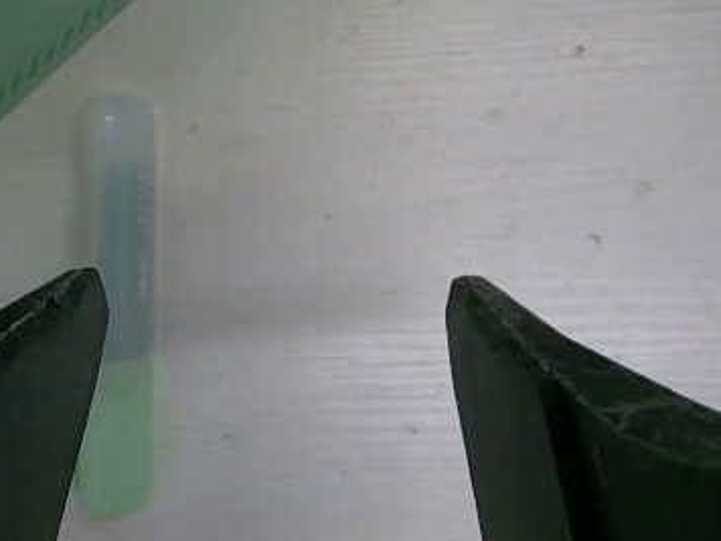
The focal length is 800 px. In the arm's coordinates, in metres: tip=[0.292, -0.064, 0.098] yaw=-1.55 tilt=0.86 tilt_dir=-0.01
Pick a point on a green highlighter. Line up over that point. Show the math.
Green highlighter: at (116, 462)
Spot straight below the gripper: (274, 251)
Offset right in the picture: about -0.044 m
Offset up in the picture: about -0.059 m
Picture right, in the arm's axes = (cos(yaw), sin(yaw)) = (cos(-1.55), sin(-1.55)) = (0.021, -1.000)
Picture up, in the arm's axes = (-sin(yaw), cos(yaw)) = (1.000, 0.021)
Move = offset right * picture right + offset up * picture up = -0.044 * (0.021, -1.000) + (-0.059) * (1.000, 0.021) = (-0.060, 0.043) m
Goal = tip + move = (0.292, -0.064) + (-0.060, 0.043) = (0.232, -0.021) m
Length of the move = sqrt((-0.060)^2 + 0.043^2) = 0.074 m
Lined up already (within 0.02 m)? 0.074 >= 0.02, so no
